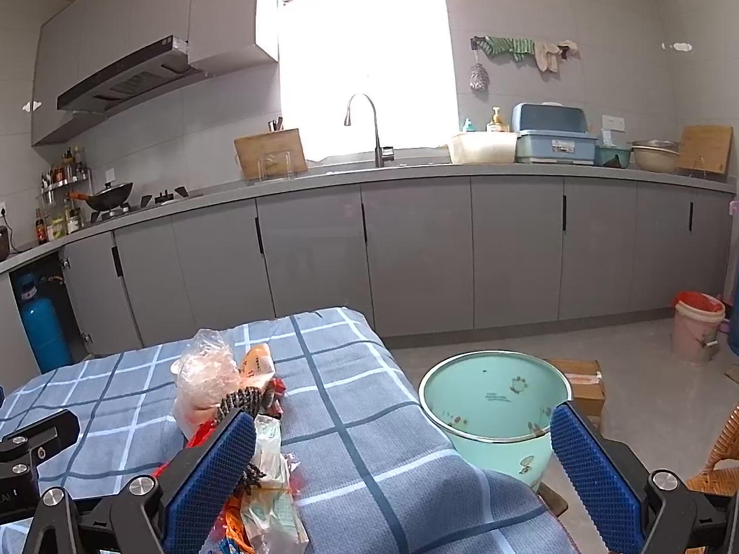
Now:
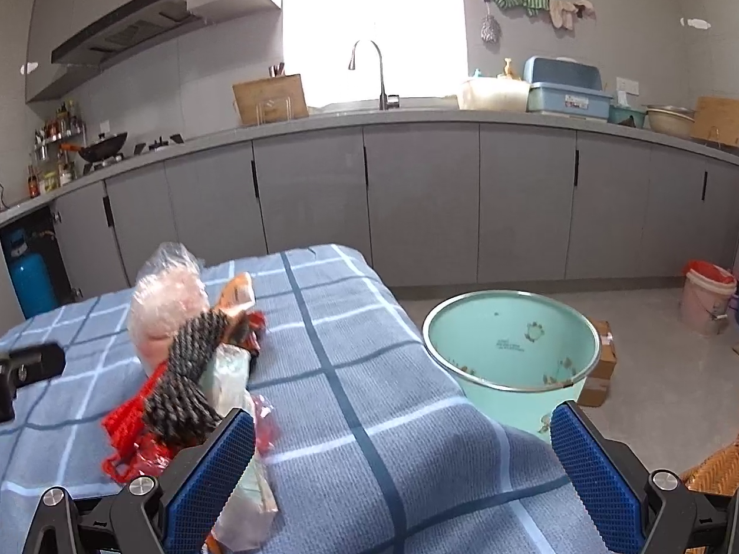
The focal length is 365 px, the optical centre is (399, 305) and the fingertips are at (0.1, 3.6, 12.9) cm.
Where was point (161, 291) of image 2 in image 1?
[203, 370]
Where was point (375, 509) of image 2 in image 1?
[384, 538]
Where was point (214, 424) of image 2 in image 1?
[260, 479]
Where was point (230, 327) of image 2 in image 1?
[260, 398]
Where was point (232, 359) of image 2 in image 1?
[267, 427]
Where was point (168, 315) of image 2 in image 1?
[211, 390]
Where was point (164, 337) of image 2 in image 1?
[208, 408]
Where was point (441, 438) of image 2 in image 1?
[434, 482]
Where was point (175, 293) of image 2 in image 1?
[214, 371]
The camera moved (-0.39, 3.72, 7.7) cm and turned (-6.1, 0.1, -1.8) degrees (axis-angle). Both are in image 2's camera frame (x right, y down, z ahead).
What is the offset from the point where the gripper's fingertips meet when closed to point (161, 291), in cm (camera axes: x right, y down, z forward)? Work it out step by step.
Match in image 1: (203, 370)
Lens distortion: too large to triangulate
Estimated depth ≈ 25.5 cm
Right of the camera ≈ -19.6 cm
Down from the camera ≈ -1.1 cm
Offset = (right, down, depth) - fingertips = (-19.6, -1.1, 25.5) - (0.1, 3.6, 12.9) = (-19.7, -4.7, 12.6) cm
Between the fingers? no
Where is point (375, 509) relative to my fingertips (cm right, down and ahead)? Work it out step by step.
Match in image 1: (384, 538)
Lens distortion: too large to triangulate
Estimated depth ≈ 22.2 cm
Right of the camera ≈ -1.6 cm
Down from the camera ≈ 14.0 cm
Offset = (right, down, depth) - fingertips = (-1.6, 14.0, 22.2) - (0.1, 3.6, 12.9) = (-1.7, 10.4, 9.3) cm
Between the fingers? no
